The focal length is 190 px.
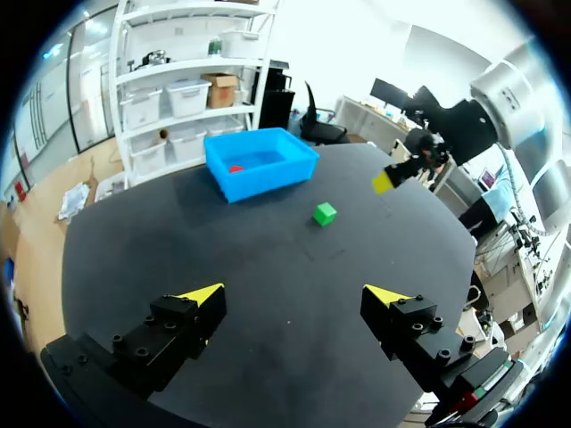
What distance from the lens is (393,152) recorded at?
1606 mm

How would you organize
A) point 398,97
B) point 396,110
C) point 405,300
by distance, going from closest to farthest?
point 405,300, point 398,97, point 396,110

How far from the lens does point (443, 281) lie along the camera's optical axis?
33.6 cm

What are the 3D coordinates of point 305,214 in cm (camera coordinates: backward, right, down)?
(-38.3, 2.4, -0.8)

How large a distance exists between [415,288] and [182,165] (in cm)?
162.1

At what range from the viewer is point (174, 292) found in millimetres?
218

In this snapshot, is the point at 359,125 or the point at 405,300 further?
the point at 359,125

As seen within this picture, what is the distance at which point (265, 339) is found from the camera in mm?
211

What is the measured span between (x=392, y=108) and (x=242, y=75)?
2419 mm

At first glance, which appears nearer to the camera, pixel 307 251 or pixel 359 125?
pixel 307 251

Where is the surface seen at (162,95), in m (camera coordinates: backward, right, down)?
(-0.894, -0.946, -0.887)

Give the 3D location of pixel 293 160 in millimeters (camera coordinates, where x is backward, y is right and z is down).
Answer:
(-383, 1, -121)

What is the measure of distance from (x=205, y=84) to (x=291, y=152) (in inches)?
40.21

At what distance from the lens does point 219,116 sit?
1.46m

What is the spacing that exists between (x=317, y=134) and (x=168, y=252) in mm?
1522

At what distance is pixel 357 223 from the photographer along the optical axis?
15.81 inches

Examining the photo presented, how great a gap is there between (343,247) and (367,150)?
1.879 feet

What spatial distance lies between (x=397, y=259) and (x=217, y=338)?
0.37 meters

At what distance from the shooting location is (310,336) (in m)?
0.23

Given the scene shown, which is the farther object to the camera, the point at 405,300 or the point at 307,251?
the point at 307,251

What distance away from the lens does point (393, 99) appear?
224.4 centimetres

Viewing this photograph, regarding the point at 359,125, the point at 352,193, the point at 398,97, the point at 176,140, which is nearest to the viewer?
the point at 352,193

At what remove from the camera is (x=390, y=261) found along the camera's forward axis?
347 millimetres
